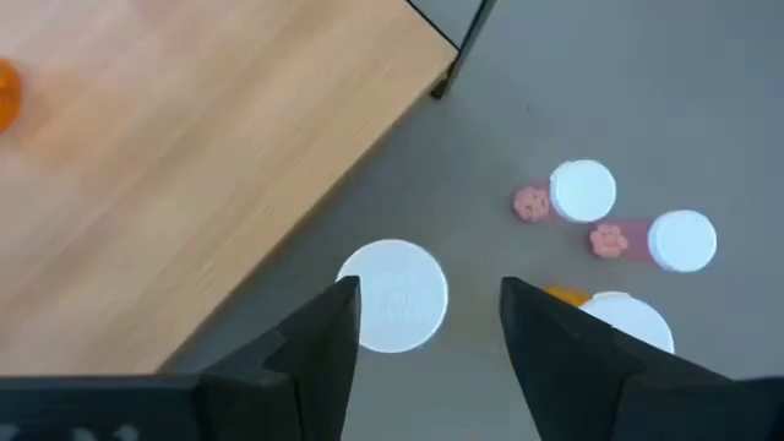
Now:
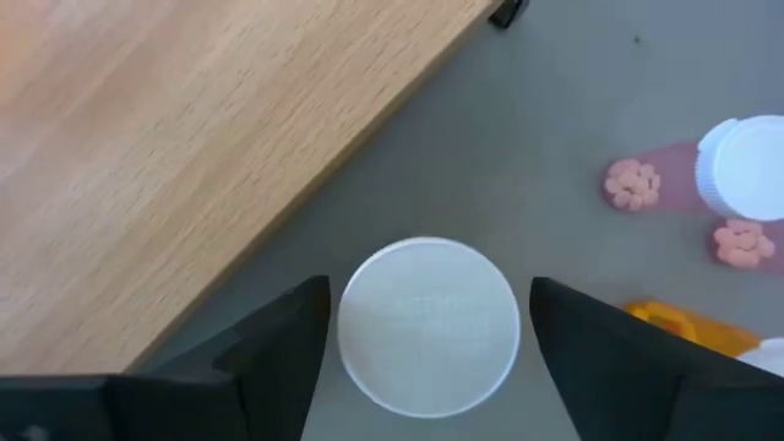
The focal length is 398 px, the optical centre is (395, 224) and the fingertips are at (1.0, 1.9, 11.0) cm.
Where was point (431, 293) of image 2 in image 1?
[393, 277]
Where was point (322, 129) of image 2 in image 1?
[316, 175]
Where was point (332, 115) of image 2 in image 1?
[323, 165]
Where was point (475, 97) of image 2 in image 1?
[422, 147]
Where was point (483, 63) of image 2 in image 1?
[426, 123]
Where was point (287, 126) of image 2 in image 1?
[292, 175]
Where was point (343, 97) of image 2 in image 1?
[331, 153]
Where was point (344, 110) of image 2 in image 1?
[332, 162]
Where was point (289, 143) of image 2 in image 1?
[294, 186]
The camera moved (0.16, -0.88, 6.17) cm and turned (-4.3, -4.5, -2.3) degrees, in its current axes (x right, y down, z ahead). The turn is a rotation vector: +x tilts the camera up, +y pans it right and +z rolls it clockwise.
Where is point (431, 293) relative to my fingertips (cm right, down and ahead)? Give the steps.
Same point in image 1: (393, 277)
Lens distortion: small
Without the rotation = (393, 277) rotated by (4.3, 4.5, 2.3) degrees = (423, 247)
Parallax in y = 247 - 293 = -46 px
Pixels from centre = 247 - 224 = 23 px
Depth = (focal length · move down - pixels from centre · move ahead) / parallax = (398 · (-0.88) - 23 · 6.17) / (-46) = (-350.24 - 141.91) / (-46) = -492.15 / (-46) = 10.7 cm
Right of the camera = (x - centre x) · depth / focal length = (431 - 395) · 10.7 / 398 = 1.0 cm
Down from the camera = (y - centre y) · depth / focal length = (293 - 224) · 10.7 / 398 = 1.9 cm
Offset = (right, down, depth) - fingertips = (1.0, 1.9, 10.7) - (1.0, 1.9, 11.0) = (0.0, 0.0, -0.3) cm
Would the fingertips close on that exact spot? yes
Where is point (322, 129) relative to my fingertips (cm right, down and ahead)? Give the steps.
Same point in image 1: (316, 175)
Lens distortion: small
Without the rotation = (316, 175) rotated by (4.3, 4.5, 2.3) degrees = (350, 143)
Parallax in x = 350 - 322 = 28 px
Pixels from centre = 350 - 395 = -45 px
Depth = (focal length · move right - pixels from centre · move ahead) / parallax = (398 · 0.16 - (-45) · 6.17) / 28 = (63.68 - (-277.65)) / 28 = 341.33 / 28 = 12.2 cm
Right of the camera = (x - centre x) · depth / focal length = (322 - 395) · 12.2 / 398 = -2.2 cm
Down from the camera = (y - centre y) · depth / focal length = (129 - 224) · 12.2 / 398 = -2.9 cm
Offset = (right, down, depth) - fingertips = (-2.2, -2.9, 12.2) - (1.0, 1.9, 11.0) = (-3.2, -4.8, 1.2) cm
Would the fingertips close on that exact spot? no
